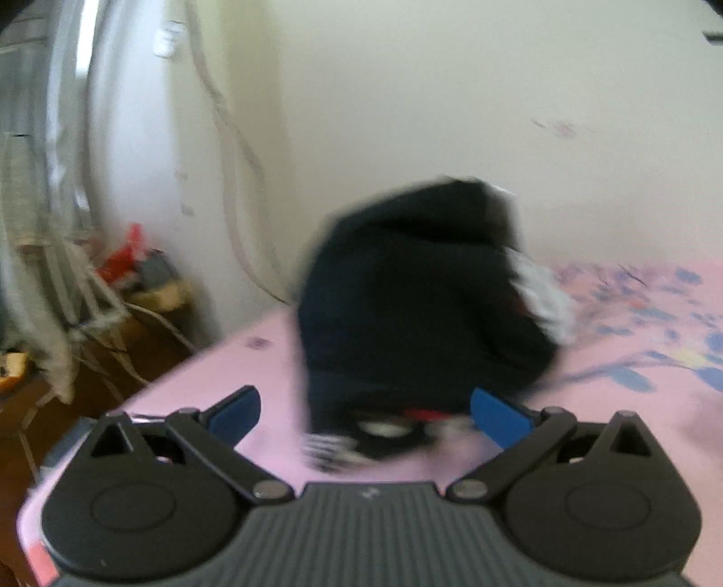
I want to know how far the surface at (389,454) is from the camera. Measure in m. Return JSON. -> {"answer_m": 0.166}
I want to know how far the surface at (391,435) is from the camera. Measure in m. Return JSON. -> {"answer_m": 0.161}
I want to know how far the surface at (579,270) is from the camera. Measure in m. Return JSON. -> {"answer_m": 0.406}
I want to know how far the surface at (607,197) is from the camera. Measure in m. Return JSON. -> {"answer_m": 0.354}
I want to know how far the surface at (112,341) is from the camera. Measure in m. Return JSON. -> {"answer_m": 0.394}
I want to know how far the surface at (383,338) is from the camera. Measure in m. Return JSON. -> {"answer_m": 0.174}
